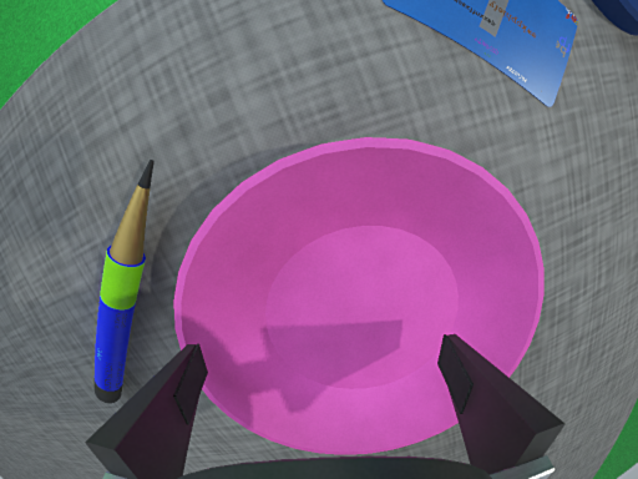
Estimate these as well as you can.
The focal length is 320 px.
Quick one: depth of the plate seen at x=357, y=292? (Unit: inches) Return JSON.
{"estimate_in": 5.2}
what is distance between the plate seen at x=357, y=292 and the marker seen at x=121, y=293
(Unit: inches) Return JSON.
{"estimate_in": 4.0}
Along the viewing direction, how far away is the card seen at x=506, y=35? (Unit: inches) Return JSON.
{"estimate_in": 3.8}
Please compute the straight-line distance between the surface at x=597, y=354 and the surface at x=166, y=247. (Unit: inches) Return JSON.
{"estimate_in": 11.1}
